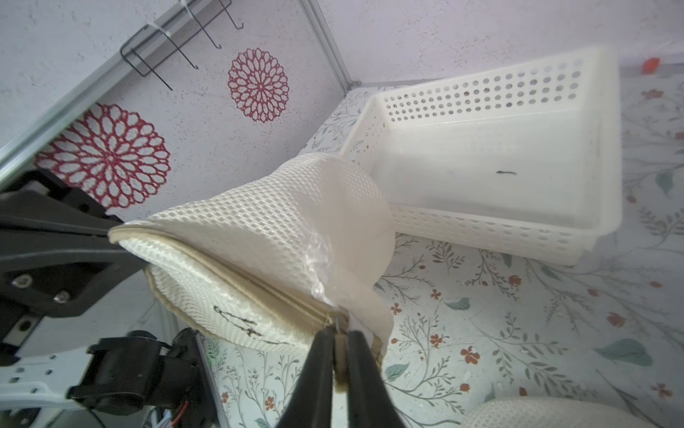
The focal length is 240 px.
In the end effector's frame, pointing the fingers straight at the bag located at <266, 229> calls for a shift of 3.8 cm to the left and 2.6 cm up.
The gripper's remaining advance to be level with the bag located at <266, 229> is 4.1 cm.
